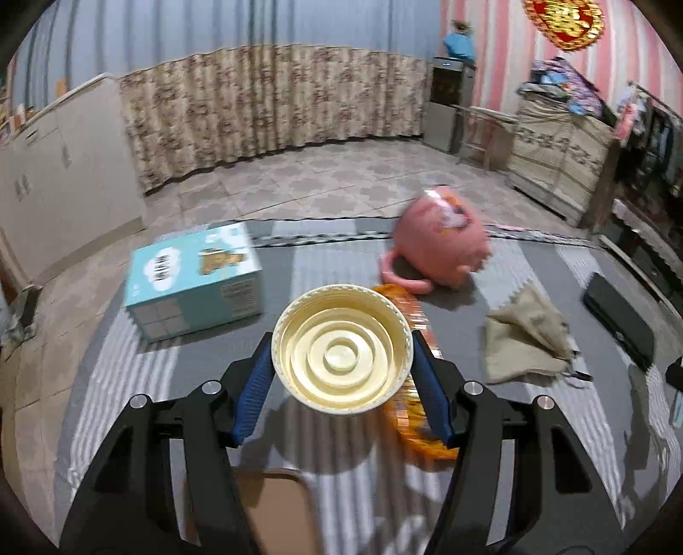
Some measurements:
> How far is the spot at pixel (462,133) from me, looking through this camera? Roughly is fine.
2.1 meters
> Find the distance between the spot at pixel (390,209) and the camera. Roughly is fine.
1.3 meters
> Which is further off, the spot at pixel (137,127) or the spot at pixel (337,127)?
The spot at pixel (337,127)
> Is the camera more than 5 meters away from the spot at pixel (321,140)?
No
